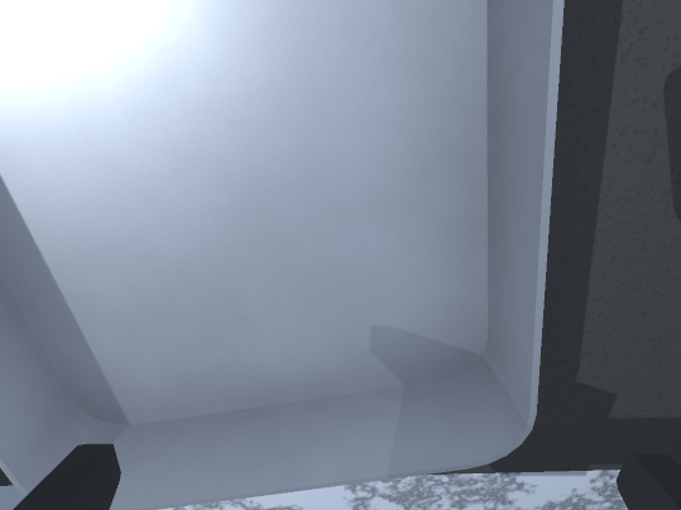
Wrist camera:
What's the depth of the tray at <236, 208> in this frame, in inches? About 7.0 inches from the camera.
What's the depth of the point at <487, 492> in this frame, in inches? About 10.9 inches from the camera.
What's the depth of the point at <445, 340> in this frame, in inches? About 8.5 inches from the camera.
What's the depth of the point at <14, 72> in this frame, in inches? About 5.9 inches from the camera.
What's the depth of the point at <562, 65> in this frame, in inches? About 6.5 inches from the camera.
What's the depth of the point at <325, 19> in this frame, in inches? About 5.9 inches from the camera.
